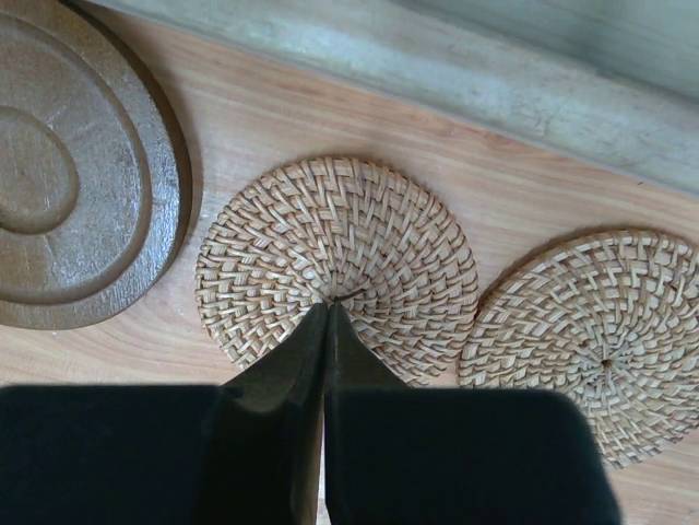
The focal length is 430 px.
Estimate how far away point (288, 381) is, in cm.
8.1
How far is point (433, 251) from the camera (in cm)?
14.3
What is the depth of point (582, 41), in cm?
12.3
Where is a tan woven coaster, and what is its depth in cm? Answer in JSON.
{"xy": [323, 229], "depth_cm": 14.0}
